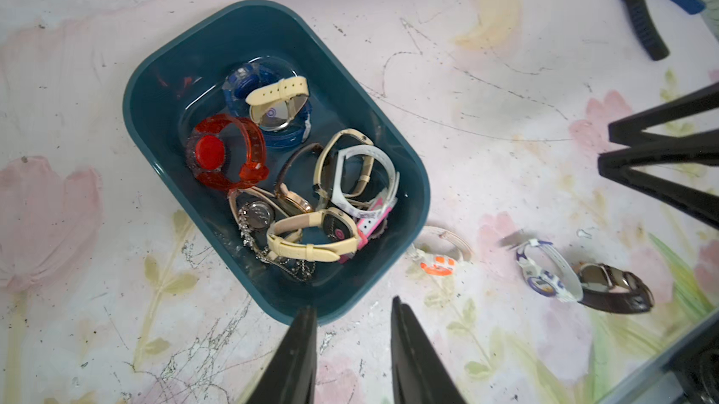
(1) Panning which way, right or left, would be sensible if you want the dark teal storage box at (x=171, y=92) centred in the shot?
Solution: Left.
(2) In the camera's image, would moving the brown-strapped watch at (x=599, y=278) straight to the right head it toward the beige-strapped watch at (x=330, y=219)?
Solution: No.
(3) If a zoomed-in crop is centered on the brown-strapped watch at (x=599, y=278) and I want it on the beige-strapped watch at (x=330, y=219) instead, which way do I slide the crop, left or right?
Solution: Left.
